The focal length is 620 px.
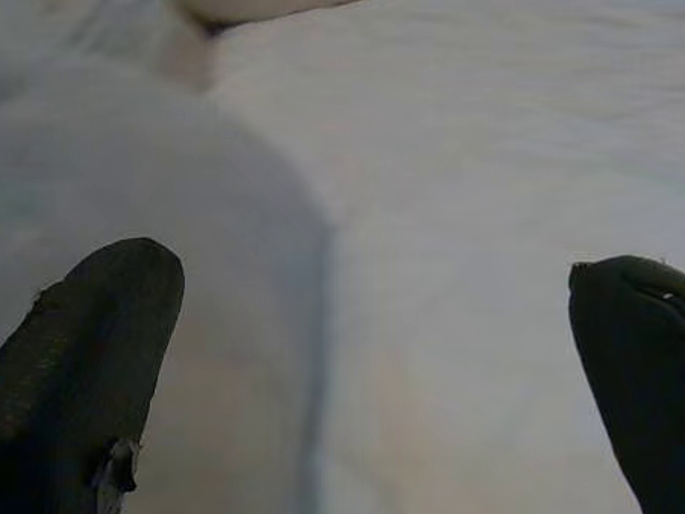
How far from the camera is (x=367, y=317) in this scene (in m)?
0.416

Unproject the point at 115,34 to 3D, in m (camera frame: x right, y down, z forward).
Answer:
(-0.250, -0.245, 0.664)

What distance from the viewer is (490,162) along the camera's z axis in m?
0.546

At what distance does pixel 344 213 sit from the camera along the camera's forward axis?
527mm

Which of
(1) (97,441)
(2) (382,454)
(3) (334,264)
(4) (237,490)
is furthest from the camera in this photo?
(3) (334,264)

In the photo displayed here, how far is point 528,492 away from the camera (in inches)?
11.88

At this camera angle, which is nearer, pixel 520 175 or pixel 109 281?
pixel 109 281

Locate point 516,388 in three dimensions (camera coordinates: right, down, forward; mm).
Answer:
(96, 73, 348)

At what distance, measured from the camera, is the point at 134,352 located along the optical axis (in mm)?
82

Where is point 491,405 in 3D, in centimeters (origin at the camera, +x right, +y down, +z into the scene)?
(8.1, 8.1, 34.3)

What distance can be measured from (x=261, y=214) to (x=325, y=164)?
28.7cm

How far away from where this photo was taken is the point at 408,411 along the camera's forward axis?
34.9cm

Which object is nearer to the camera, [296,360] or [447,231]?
[296,360]

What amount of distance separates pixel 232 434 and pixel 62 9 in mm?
511

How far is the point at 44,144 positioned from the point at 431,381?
0.783 ft

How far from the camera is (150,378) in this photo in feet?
0.304

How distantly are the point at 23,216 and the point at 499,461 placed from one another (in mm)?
246

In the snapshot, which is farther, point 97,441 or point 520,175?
point 520,175

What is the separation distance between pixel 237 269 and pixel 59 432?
21.3 cm

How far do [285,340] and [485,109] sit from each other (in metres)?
0.438

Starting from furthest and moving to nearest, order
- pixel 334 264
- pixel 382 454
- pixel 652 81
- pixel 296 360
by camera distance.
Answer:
pixel 652 81
pixel 334 264
pixel 382 454
pixel 296 360

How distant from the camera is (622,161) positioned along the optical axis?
511 mm

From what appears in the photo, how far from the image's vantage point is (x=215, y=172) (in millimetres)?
316
